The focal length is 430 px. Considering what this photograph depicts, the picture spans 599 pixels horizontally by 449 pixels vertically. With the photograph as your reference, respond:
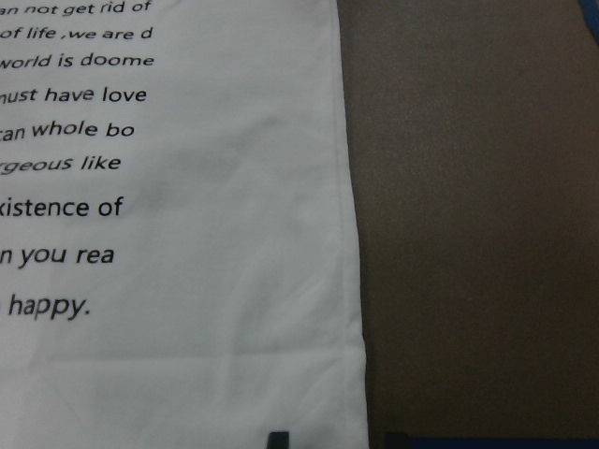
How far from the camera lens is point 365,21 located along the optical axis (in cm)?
23.9

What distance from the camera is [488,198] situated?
191 millimetres

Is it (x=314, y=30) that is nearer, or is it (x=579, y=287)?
(x=579, y=287)

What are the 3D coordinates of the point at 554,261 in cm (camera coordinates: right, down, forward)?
(10.4, 1.6, 17.7)

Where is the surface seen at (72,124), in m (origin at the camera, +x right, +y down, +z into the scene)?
(-0.114, -0.049, 0.215)

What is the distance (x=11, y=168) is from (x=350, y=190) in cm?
16.0

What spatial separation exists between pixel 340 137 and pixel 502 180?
7.6 cm

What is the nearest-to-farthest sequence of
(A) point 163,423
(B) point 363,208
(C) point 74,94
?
(A) point 163,423, (B) point 363,208, (C) point 74,94

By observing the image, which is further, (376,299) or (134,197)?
(134,197)

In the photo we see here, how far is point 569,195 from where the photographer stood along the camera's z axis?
0.622 ft

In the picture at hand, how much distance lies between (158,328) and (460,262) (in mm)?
126

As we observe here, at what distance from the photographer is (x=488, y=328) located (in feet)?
0.55

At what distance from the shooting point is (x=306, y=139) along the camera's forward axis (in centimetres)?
20.7

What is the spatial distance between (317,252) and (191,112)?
98 mm

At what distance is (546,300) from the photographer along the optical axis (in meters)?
0.17

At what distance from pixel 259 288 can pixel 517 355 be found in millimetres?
102

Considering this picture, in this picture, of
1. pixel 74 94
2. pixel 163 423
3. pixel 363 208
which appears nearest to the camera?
pixel 163 423

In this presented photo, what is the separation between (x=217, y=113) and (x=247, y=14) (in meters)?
0.07

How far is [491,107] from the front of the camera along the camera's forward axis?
21.1 cm

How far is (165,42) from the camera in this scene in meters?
0.24

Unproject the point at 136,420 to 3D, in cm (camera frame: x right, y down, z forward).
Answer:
(-6.1, 7.3, 15.9)

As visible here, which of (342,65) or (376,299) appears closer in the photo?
(376,299)

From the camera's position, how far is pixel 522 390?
158 millimetres
